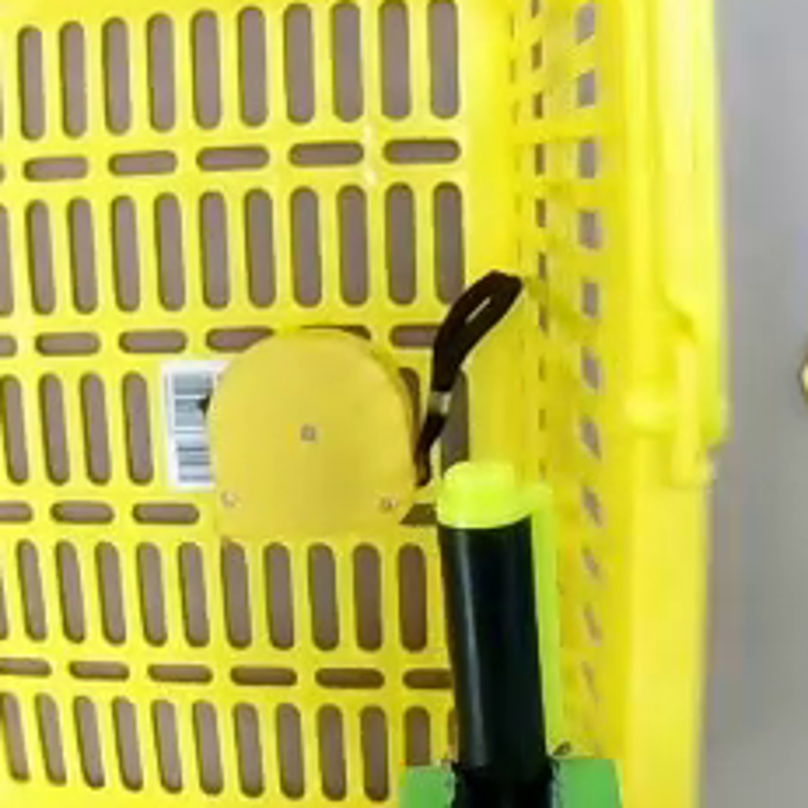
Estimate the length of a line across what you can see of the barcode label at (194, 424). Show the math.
Actual size: about 3.7 cm
Endpoints: (194, 365), (194, 487)
Size in the image = 487 - 365 = 122 px
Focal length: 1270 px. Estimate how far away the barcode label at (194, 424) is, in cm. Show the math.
Depth = focal length * actual size / size in the image = 1270 * 3.7 / 122 = 38.5 cm
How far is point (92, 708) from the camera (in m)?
0.407
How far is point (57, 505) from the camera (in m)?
0.390
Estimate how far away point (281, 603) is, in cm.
38.8
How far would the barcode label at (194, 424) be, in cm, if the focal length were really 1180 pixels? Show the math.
Depth = focal length * actual size / size in the image = 1180 * 3.7 / 122 = 35.8 cm
